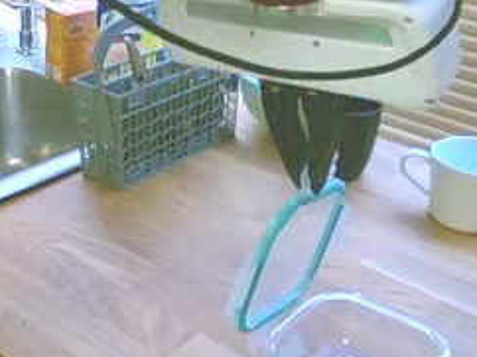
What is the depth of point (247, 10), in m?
0.481
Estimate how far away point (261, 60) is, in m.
0.498
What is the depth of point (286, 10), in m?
0.465
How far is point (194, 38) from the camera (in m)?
0.518
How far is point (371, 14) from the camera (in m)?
0.434
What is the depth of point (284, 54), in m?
0.484
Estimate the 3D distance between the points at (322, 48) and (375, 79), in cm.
3.7
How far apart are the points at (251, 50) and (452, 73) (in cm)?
12.6
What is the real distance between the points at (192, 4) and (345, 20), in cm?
10.9
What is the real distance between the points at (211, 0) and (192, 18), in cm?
2.2
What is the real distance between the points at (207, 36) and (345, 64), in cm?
9.8
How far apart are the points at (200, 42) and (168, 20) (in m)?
0.026
